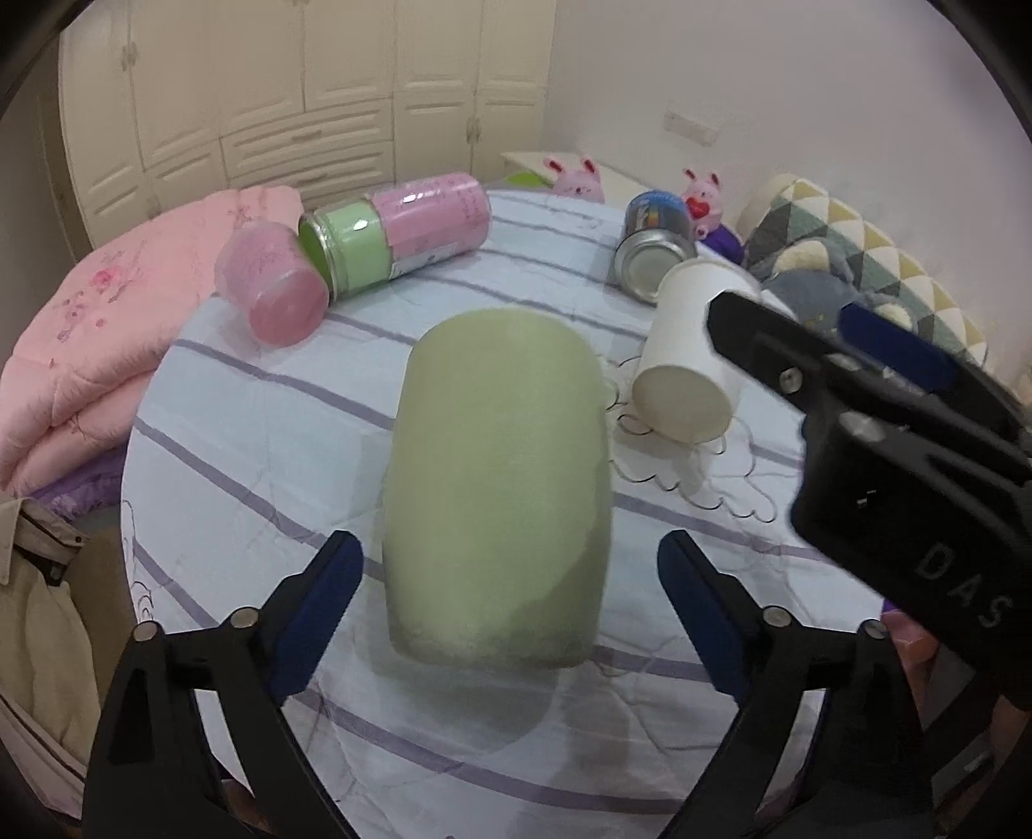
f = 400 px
How much is the width of the pale green cup near (497, 491)?
A: 7 cm B: 4 cm C: 2 cm D: 1 cm
=> A
Which of the two, the white cup near (691, 362) or the pale green cup near (497, 491), is further from the camera?
A: the white cup B: the pale green cup
=> A
Tell me the distance between the pale green cup near (497, 491) and the white cup near (691, 362).
A: 12 cm B: 6 cm C: 3 cm
=> A
